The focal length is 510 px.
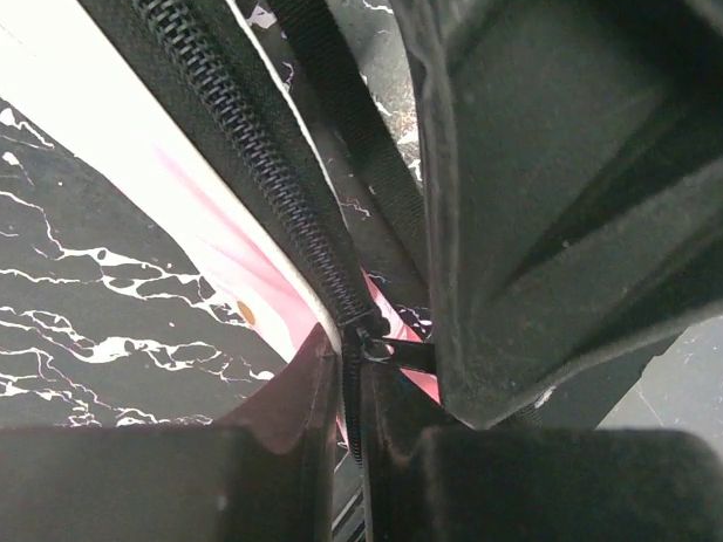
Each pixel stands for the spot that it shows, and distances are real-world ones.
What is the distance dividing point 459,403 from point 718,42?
0.074 metres

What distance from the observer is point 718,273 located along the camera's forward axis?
0.257 ft

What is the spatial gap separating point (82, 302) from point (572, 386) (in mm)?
324

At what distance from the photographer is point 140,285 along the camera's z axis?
0.970 ft

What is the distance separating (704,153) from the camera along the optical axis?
0.216 ft

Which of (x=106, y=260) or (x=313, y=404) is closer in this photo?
(x=313, y=404)

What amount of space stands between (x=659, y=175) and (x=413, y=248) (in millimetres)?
225

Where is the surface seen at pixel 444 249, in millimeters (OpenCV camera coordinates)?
(13, -3, 82)

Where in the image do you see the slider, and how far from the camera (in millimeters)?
[369,338], 129 millimeters

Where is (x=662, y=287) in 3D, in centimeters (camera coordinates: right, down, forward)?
(5.0, 0.3, 8.5)

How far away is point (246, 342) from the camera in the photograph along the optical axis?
318 millimetres

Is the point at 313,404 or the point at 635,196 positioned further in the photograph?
the point at 313,404

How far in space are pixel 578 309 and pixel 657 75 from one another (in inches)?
1.56

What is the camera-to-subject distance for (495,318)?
0.091 meters

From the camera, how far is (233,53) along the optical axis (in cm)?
11.0

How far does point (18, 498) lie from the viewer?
3.1cm

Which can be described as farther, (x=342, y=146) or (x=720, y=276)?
(x=342, y=146)

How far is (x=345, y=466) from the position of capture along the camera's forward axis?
1.194 feet
